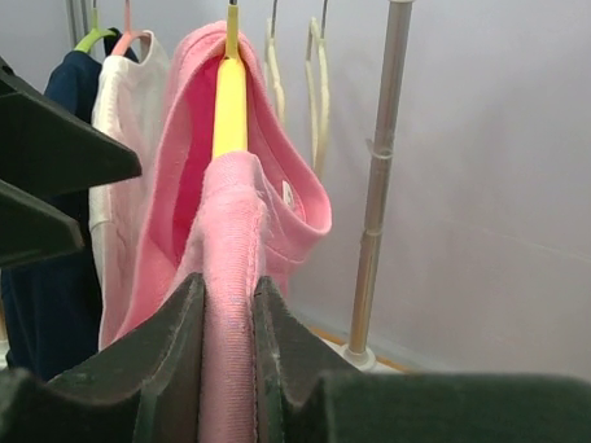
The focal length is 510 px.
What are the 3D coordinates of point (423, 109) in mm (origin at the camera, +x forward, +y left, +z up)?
(652, -160, 142)

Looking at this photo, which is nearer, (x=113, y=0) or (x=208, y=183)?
(x=208, y=183)

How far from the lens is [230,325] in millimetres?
119

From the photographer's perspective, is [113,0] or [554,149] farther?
[113,0]

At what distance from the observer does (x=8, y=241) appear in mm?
167

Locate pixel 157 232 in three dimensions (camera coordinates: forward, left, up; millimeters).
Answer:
(217, 61, -5)

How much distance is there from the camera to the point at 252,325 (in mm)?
121

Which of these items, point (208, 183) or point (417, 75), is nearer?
point (208, 183)

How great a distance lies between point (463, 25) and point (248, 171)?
20.95 inches

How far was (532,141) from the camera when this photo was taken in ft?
1.98

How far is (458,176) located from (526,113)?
10.9 cm

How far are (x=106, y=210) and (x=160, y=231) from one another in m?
0.12

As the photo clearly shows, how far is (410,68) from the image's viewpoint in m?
0.64

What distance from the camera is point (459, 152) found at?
0.65 meters

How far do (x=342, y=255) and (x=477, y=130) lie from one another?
27.8 cm

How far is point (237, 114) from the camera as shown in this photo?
0.580ft

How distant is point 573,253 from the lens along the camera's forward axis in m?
0.63

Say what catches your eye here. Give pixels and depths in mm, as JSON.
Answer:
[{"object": "white shirt", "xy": [125, 109], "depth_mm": 393}]
